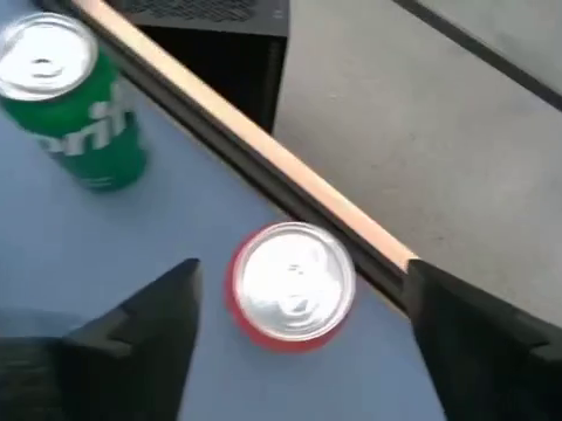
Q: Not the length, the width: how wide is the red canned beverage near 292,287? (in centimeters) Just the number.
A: 4.5
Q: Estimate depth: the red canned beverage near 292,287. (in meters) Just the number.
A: 0.134
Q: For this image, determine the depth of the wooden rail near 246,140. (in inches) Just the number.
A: 10.7
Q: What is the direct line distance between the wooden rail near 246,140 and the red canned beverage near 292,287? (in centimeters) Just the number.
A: 16.2
